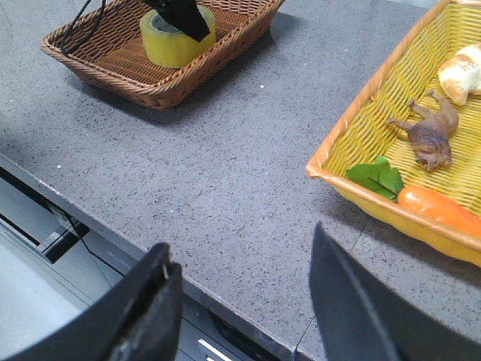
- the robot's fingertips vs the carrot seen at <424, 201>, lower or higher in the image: Lower.
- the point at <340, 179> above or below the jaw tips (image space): Above.
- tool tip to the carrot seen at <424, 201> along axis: 0.22m.
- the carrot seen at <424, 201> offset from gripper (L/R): Right 0.16m.
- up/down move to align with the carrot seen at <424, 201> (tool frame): Down 0.08m.
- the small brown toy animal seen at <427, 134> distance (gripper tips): 0.36m.
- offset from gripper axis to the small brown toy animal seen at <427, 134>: Right 0.20m, down 0.05m.
